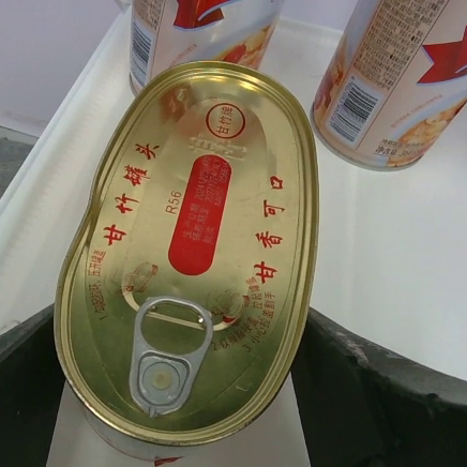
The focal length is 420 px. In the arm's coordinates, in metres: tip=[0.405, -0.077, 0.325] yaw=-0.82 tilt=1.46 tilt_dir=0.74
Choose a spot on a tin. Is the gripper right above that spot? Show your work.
Tin: pixel (182, 297)
Spot straight below the gripper: (176, 310)
Gap right in the picture ≈ -0.002 m
Gap up in the picture ≈ -0.011 m (measured parallel to the ground, though from here the point appears above the landing spot)
Picture right, in the arm's axes = (cos(yaw), sin(yaw)) = (cos(-0.82), sin(-0.82)) = (0.682, -0.731)
Picture up, in the arm's axes = (-sin(yaw), cos(yaw)) = (0.731, 0.682)
Move = gap right * picture right + gap up * picture up = -0.002 * (0.682, -0.731) + (-0.011) * (0.731, 0.682) = (-0.009, -0.006) m
New position = tip + move = (0.405, -0.077) + (-0.009, -0.006) = (0.396, -0.083) m
Distance to move = sqrt((-0.009)^2 + (-0.006)^2) = 0.011 m
Lined up (within 0.02 m)? 0.011 < 0.02, so yes
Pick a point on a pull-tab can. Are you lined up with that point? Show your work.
Pull-tab can: pixel (175, 32)
Spot straight below the gripper: (176, 310)
Gap right in the picture ≈ -0.005 m
Gap up in the picture ≈ 0.103 m
Picture right, in the arm's axes = (cos(yaw), sin(yaw)) = (cos(-0.82), sin(-0.82)) = (0.682, -0.731)
Picture up, in the arm's axes = (-sin(yaw), cos(yaw)) = (0.731, 0.682)
Move = gap right * picture right + gap up * picture up = -0.005 * (0.682, -0.731) + 0.103 * (0.731, 0.682) = (0.072, 0.074) m
New position = tip + move = (0.405, -0.077) + (0.072, 0.074) = (0.477, -0.003) m
Distance to move = sqrt(0.072^2 + 0.074^2) = 0.103 m
Lined up (within 0.02 m)? 0.103 >= 0.02, so no
